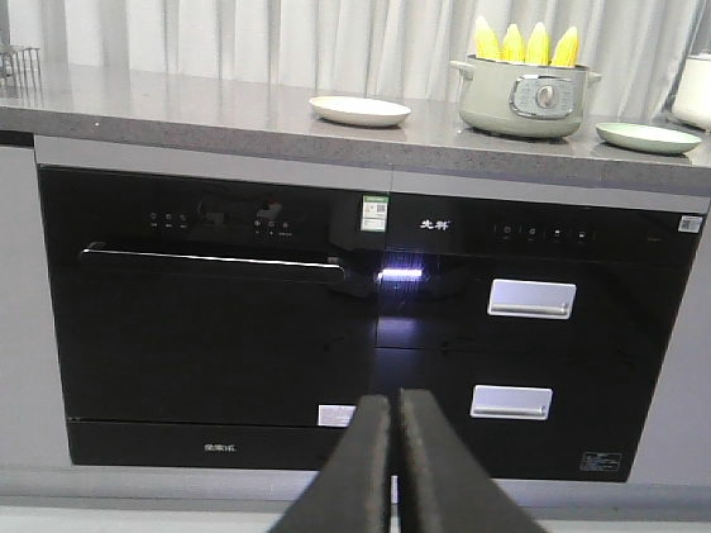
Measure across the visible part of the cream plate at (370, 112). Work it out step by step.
Physical size ≈ 17.4 cm
Opposite edges: (312, 108), (407, 115)
Size in the image = √((407 - 312)² + (115 - 108)²) = 95 px
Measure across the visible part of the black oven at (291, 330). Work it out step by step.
Physical size ≈ 115.8 cm
Opposite edges: (54, 314), (661, 357)
Size in the image = √((661 - 54)² + (357 - 314)²) = 609 px
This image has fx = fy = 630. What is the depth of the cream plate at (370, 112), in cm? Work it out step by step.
Depth = focal length · physical size / size in the image = 630 · 17.4 / 95 = 115.4 cm
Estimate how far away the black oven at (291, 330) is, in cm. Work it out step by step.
Depth = focal length · physical size / size in the image = 630 · 115.8 / 609 = 119.8 cm
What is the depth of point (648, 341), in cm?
125.8
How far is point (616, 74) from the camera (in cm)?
170.3
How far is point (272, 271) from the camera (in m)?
1.125
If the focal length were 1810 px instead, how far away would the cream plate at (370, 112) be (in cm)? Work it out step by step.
Depth = focal length · physical size / size in the image = 1810 · 17.4 / 95 = 331.5 cm
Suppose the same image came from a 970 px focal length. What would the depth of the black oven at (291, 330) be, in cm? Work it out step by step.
Depth = focal length · physical size / size in the image = 970 · 115.8 / 609 = 184.4 cm
